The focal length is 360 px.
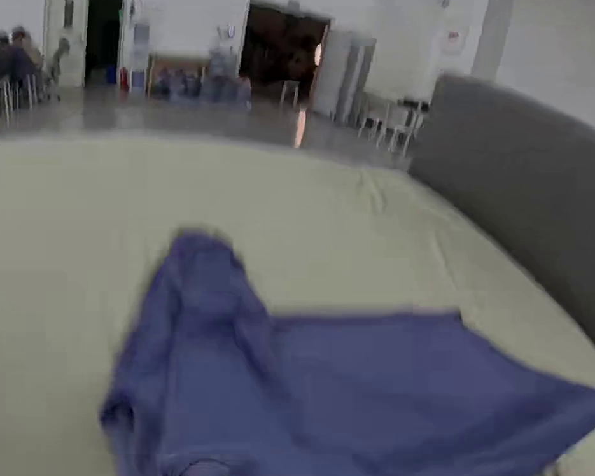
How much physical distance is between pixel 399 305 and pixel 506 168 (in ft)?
2.747

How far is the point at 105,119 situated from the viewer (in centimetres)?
367.7

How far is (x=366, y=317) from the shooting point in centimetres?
52.4

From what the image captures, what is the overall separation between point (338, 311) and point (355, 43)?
6811 mm

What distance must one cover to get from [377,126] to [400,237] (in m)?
5.925

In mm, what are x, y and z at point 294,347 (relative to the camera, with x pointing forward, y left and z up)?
(422, 2, -130)

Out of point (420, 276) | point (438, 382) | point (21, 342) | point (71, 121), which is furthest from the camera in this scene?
point (71, 121)

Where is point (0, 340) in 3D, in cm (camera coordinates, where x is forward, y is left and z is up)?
(30.3, 33.3, -10.0)

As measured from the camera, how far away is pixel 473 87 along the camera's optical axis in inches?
49.67

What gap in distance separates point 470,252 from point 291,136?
3.945 meters

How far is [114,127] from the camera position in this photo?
11.094ft

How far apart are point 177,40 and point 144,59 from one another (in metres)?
0.713

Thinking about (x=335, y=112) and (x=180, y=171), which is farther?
(x=335, y=112)

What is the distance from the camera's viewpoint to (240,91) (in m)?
6.032

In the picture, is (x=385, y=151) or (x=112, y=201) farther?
(x=385, y=151)

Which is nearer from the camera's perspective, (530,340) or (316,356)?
(316,356)

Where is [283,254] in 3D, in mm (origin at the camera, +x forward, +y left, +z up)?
(647, 24, -28)

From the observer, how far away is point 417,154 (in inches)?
61.29

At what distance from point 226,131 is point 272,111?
258.6 cm

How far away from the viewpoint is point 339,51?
647.4 centimetres

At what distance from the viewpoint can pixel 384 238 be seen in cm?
85.8

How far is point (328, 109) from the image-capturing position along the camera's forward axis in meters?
6.917

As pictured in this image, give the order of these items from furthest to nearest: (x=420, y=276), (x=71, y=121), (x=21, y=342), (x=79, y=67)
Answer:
(x=79, y=67) > (x=71, y=121) > (x=420, y=276) > (x=21, y=342)
